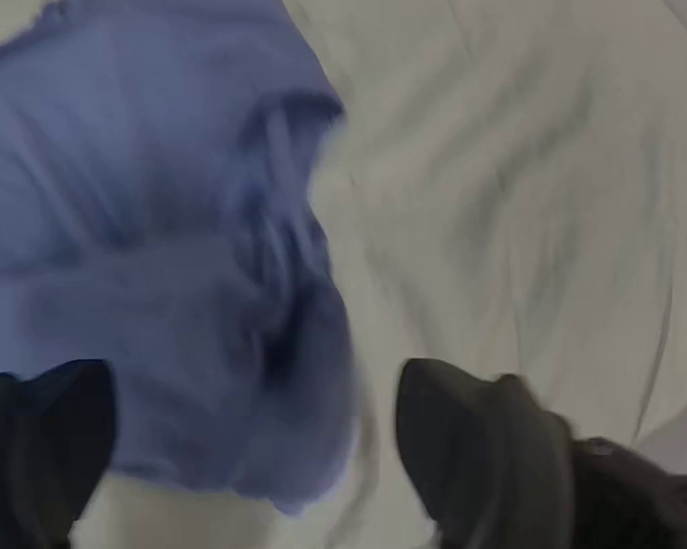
Next: point (x=362, y=10) or point (x=403, y=286), which is closer to the camera? point (x=403, y=286)
Compute the norm of the vector from point (x=362, y=10) to point (x=273, y=436). (Unit: centimetres) Leave out the unit. 28.4
Okay, point (x=273, y=436) versus point (x=462, y=161): which one's closer to the camera? point (x=273, y=436)
How far does the camera sit from point (x=549, y=309), in centimetres? Leave out the unit. 19.3
Based on this photo, what's the distance between point (x=549, y=309) and point (x=403, y=286), in centimetres? Leave out the unit. 8.5
Is point (x=141, y=529) in excess of 30 cm from the lens? No
what is distance of point (x=344, y=179) to the camera
(Unit: centimetres) Leave out the unit. 20.2
